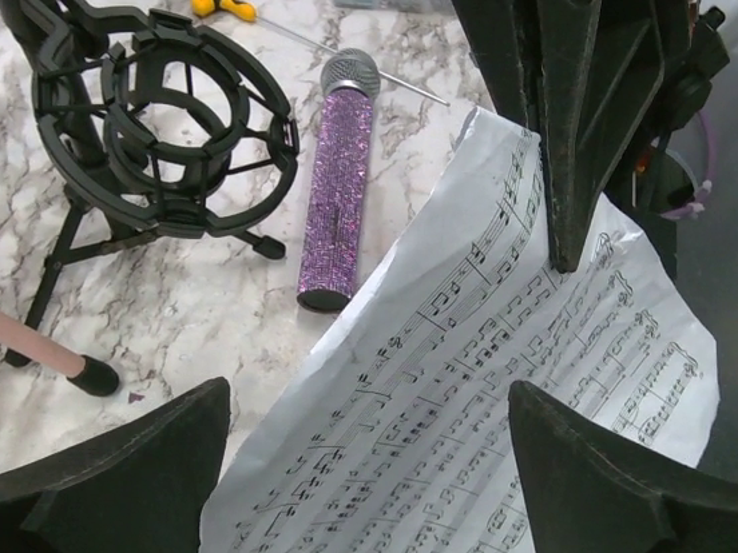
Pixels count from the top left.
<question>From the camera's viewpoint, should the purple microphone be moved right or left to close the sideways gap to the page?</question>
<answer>right</answer>
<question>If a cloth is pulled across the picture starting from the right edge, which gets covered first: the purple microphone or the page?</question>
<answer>the page</answer>
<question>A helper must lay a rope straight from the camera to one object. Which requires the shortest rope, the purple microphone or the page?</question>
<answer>the page</answer>
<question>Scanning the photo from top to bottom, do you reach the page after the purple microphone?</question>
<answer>yes</answer>
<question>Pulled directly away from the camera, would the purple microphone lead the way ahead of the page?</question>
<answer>yes</answer>
